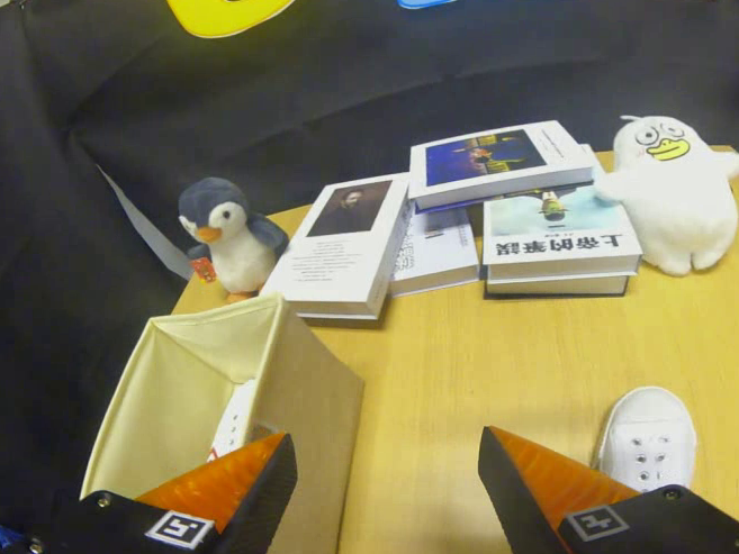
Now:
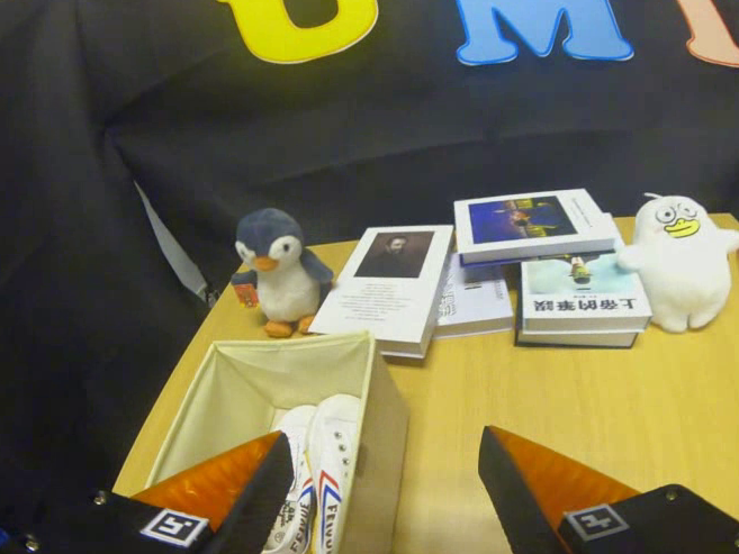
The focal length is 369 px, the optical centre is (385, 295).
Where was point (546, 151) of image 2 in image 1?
[511, 88]
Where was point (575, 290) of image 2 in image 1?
[546, 228]
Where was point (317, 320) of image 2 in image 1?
[267, 287]
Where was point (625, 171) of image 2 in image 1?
[603, 103]
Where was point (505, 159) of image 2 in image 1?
[468, 100]
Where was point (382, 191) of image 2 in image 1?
[343, 148]
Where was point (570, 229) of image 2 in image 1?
[538, 161]
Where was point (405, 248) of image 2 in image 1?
[360, 201]
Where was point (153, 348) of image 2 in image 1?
hidden
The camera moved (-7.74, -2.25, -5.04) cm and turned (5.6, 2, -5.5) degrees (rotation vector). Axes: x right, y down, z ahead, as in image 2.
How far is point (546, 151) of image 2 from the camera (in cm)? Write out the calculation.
Match in image 1: (511, 88)
Lens distortion: too large to triangulate
Estimated depth ≈ 64.9 cm
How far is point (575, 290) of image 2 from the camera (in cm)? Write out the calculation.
Match in image 1: (546, 228)
Lens distortion: too large to triangulate
Estimated depth ≈ 43.0 cm
